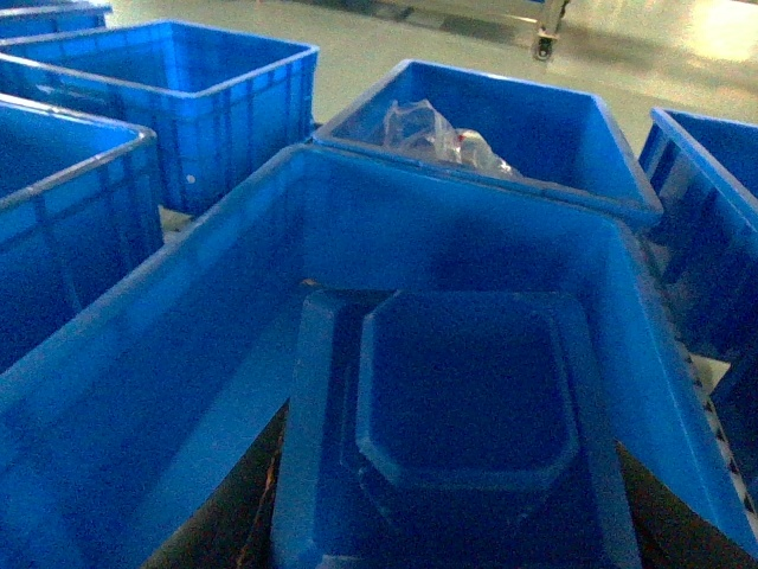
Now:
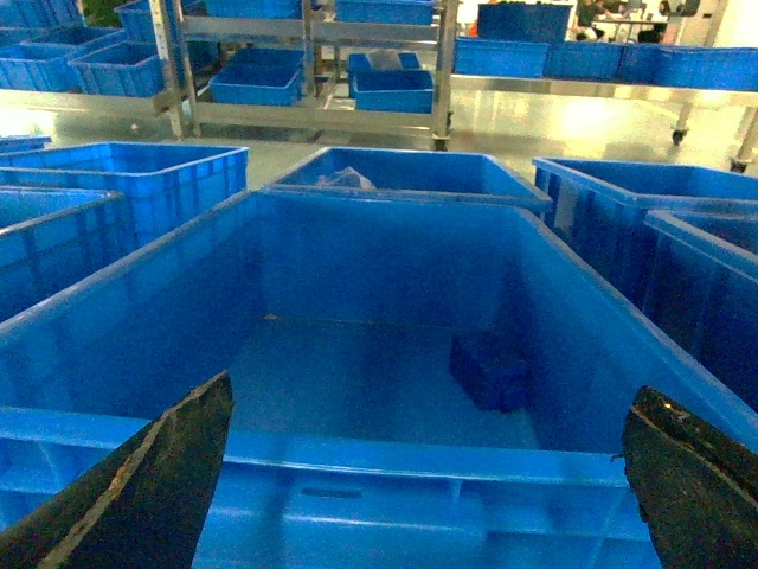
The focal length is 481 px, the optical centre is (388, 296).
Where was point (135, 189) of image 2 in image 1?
[180, 111]
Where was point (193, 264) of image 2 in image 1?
[213, 262]
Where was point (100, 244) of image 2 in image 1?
[127, 197]
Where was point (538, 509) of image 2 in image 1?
out of view
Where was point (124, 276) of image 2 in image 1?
[113, 318]
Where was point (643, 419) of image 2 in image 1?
on the gripper
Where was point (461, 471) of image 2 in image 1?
out of view
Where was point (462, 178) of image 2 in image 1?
[559, 121]
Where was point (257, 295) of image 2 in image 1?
[296, 263]
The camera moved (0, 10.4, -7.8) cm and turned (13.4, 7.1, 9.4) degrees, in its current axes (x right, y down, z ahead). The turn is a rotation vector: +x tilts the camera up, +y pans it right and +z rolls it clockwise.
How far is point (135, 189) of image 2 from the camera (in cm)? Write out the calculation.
Match in image 1: (180, 111)
Lens distortion: small
Without the rotation = (180, 111) rotated by (-13.4, -7.1, -9.4) degrees = (99, 264)
Parallax in y = 264 - 189 = 75 px
Pixels from centre = 264 - 296 = -32 px
Depth = (focal length × move down - pixels from centre × move ahead) / parallax = (481 × 10.4 - (-32) × (-7.8)) / 75 = (5002.4 - 249.6) / 75 = 4752.8 / 75 = 63.4 cm
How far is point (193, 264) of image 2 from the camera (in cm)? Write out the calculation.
Match in image 1: (213, 262)
Lens distortion: small
Without the rotation = (213, 262) rotated by (-13.4, -7.1, -9.4) degrees = (144, 413)
Parallax in y = 413 - 264 = 149 px
Pixels from centre = 413 - 296 = 117 px
Depth = (focal length × move down - pixels from centre × move ahead) / parallax = (481 × 10.4 - 117 × (-7.8)) / 149 = (5002.4 - (-912.6)) / 149 = 5915 / 149 = 39.7 cm
